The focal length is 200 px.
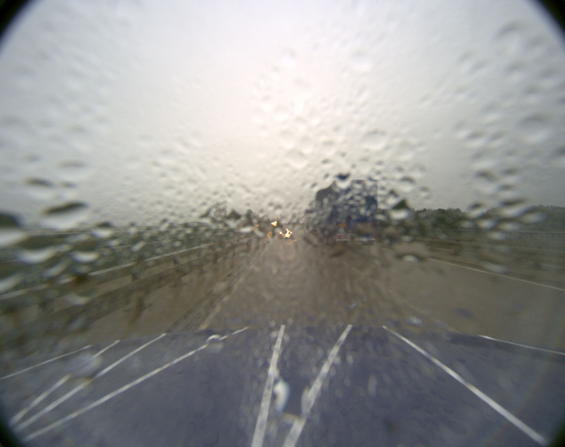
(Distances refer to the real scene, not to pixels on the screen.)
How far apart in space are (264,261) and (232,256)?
1925 mm

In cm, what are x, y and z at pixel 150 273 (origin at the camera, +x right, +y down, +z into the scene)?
(-261, 94, 389)

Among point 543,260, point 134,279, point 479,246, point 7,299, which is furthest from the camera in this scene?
point 479,246

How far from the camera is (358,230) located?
10.1 meters

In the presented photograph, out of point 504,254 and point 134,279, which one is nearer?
point 134,279

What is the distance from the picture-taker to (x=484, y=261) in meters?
7.21

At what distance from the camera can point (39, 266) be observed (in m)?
4.19

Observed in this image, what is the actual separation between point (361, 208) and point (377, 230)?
1376 mm

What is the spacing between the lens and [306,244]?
17136mm

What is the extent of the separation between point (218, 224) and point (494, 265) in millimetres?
33647

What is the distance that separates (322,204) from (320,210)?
2.81 feet

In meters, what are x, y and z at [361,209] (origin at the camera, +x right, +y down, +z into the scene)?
(4.03, -0.82, 10.21)

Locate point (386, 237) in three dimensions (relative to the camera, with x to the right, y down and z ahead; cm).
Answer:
(809, 89, 1555)

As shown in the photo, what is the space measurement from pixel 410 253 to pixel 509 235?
3.55 meters

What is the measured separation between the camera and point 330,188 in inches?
480

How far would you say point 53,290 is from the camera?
446cm

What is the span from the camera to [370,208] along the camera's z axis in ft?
33.2

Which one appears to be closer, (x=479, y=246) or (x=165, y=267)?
(x=165, y=267)

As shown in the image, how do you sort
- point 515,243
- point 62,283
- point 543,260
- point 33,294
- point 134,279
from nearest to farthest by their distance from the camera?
1. point 134,279
2. point 33,294
3. point 62,283
4. point 543,260
5. point 515,243

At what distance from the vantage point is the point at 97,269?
5.48 m

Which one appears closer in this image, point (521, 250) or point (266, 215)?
point (521, 250)

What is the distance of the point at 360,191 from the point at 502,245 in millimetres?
5468

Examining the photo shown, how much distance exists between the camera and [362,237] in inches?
407
